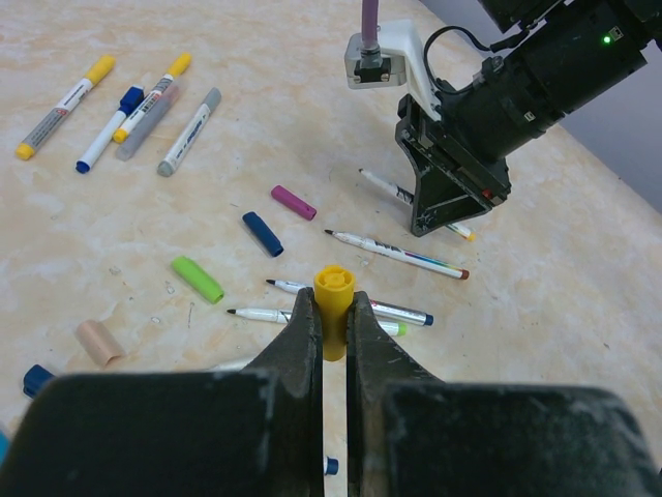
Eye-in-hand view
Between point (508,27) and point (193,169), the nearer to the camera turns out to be point (508,27).
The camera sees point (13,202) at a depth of 283 mm.
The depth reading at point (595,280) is 426 mm.
